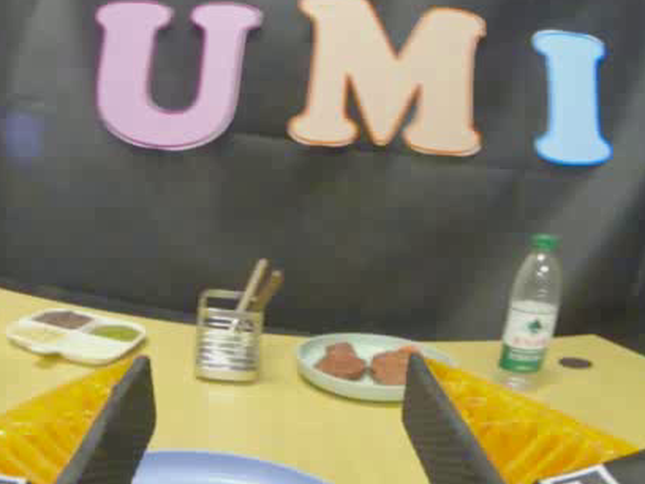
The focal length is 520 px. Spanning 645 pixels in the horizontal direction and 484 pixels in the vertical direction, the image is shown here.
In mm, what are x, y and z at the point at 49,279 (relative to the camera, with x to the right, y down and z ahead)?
(-505, 96, 877)

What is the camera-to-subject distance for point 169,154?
0.89 m

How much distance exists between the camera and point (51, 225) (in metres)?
0.86

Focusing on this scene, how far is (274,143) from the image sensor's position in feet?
2.99

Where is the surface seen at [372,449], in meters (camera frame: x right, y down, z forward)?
(0.048, 0.226, 0.452)

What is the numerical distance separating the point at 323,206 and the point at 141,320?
1.298 feet

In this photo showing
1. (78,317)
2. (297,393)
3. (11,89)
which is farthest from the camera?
(11,89)

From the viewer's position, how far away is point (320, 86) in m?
0.91

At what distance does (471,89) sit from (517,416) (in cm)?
96.4

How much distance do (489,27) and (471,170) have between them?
0.35m

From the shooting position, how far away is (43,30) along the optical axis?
2.647 ft

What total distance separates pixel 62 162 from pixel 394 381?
0.71m

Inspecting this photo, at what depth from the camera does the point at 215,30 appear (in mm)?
866

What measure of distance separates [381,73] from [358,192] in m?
0.26

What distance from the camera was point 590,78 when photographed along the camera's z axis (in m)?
0.99

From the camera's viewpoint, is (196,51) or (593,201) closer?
(196,51)

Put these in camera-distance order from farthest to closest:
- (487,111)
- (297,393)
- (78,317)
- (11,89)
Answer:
(487,111), (11,89), (78,317), (297,393)

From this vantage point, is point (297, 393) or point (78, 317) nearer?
point (297, 393)

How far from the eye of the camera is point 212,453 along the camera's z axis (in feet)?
1.13

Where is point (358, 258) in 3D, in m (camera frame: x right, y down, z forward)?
(0.066, 0.037, 0.960)

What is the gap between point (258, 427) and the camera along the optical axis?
0.48 metres

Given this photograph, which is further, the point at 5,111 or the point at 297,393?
the point at 5,111

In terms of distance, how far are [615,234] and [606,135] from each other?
255 mm
